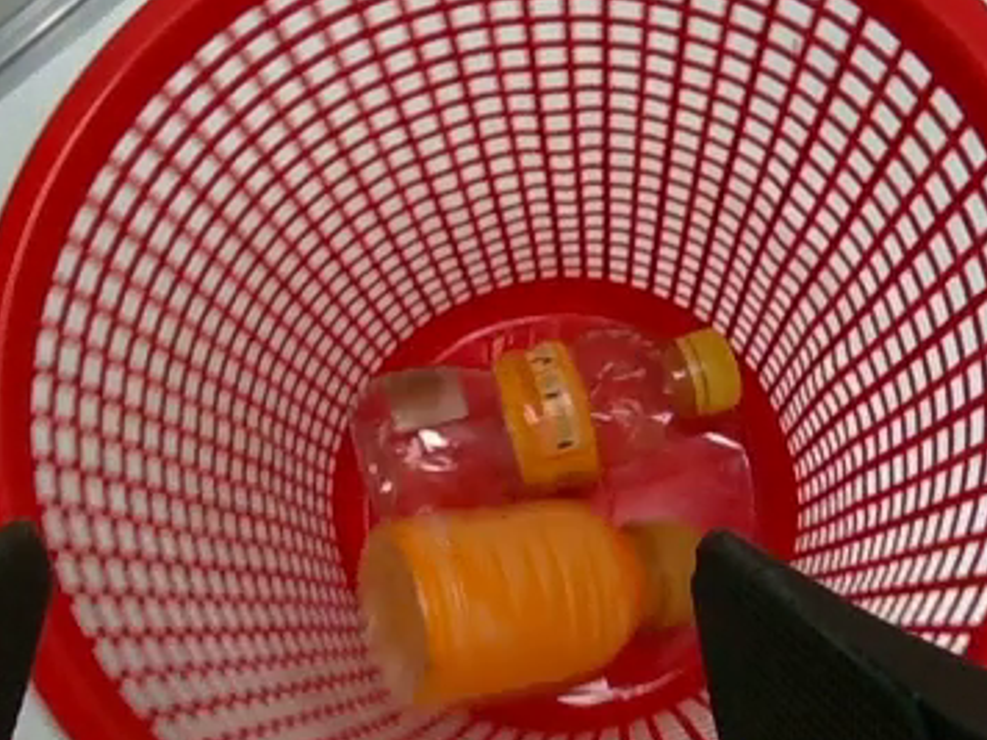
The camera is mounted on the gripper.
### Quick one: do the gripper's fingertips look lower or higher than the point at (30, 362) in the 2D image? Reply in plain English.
In the 2D image, the gripper's fingertips appear lower than the point at (30, 362).

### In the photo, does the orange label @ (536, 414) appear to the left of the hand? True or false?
False.

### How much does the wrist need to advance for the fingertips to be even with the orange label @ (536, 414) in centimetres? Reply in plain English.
Along where the gripper points, the separation between its tips and the orange label @ (536, 414) is 17 cm.

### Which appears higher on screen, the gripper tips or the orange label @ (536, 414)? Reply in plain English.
In the 2D image, the orange label @ (536, 414) appears higher than the gripper tips.

